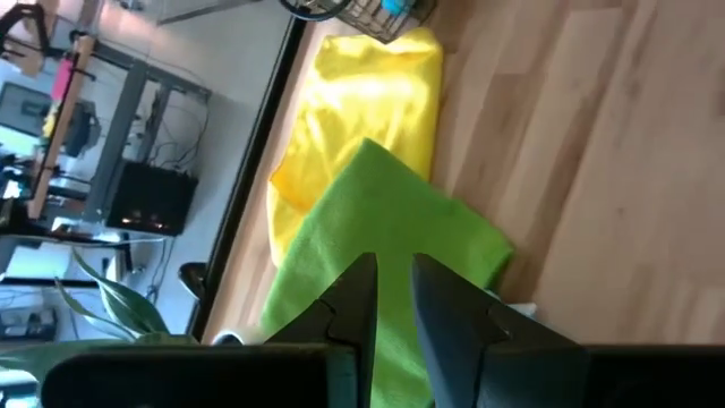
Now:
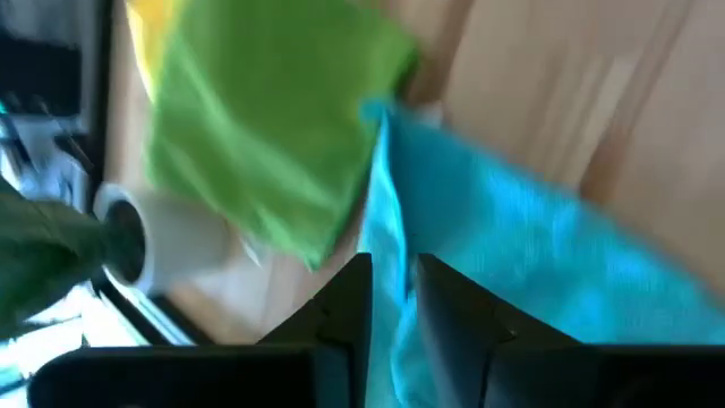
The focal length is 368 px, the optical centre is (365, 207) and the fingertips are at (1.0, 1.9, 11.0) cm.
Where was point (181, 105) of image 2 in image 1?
[305, 273]
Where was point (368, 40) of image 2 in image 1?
[468, 236]
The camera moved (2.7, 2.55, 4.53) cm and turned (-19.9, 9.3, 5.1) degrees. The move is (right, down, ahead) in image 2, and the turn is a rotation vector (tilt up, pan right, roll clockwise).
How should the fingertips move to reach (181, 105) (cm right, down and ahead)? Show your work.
Match in image 1: (305, 273)
Lens distortion: small
Corrected for the turn = (305, 273) rotated by (19.9, -9.3, -5.1) degrees = (242, 152)
Shift in x = 242 - 181 = 61 px
Pixels from centre = 242 - 365 = -123 px
Depth = (focal length * move right - pixels from centre * move ahead) / shift = (368 * 2.7 - (-123) * 4.53) / 61 = (993.6 - (-557.19)) / 61 = 1550.79 / 61 = 25.4 cm
Right of the camera = (x - centre x) * depth / focal length = (181 - 365) * 25.4 / 368 = -12.7 cm
Down from the camera = (y - centre y) * depth / focal length = (105 - 207) * 25.4 / 368 = -7.0 cm
From the fingertips = (right, down, depth) - fingertips = (-12.7, -7.0, 25.4) - (1.0, 1.9, 11.0) = (-13.7, -8.9, 14.4) cm
Would closing now pinch that exact spot? no
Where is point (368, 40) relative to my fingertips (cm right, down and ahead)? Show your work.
Match in image 1: (468, 236)
Lens distortion: small
Corrected for the turn = (468, 236) rotated by (19.9, -9.3, -5.1) degrees = (404, 100)
Shift in y = 100 - 40 = 60 px
Pixels from centre = 100 - 207 = -107 px
Depth = (focal length * move down - pixels from centre * move ahead) / shift = (368 * 2.55 - (-107) * 4.53) / 60 = (938.4 - (-484.71)) / 60 = 1423.11 / 60 = 23.7 cm
Right of the camera = (x - centre x) * depth / focal length = (368 - 365) * 23.7 / 368 = 0.2 cm
Down from the camera = (y - centre y) * depth / focal length = (40 - 207) * 23.7 / 368 = -10.8 cm
From the fingertips = (right, down, depth) - fingertips = (0.2, -10.8, 23.7) - (1.0, 1.9, 11.0) = (-0.8, -12.7, 12.7) cm
Would closing now pinch that exact spot? no
